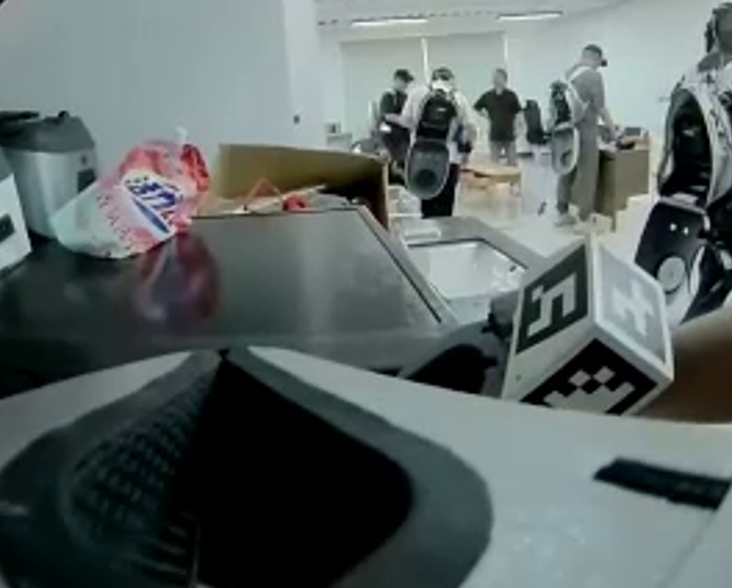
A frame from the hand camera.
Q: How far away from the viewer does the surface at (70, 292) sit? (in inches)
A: Approximately 18 inches.
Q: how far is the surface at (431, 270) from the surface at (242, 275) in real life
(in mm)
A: They're about 901 millimetres apart.
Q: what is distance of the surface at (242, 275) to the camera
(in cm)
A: 55 centimetres from the camera.
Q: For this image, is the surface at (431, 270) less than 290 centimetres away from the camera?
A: yes
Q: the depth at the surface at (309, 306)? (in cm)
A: It's about 48 centimetres away.
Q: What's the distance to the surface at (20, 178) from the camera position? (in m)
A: Estimated at 0.97 metres.
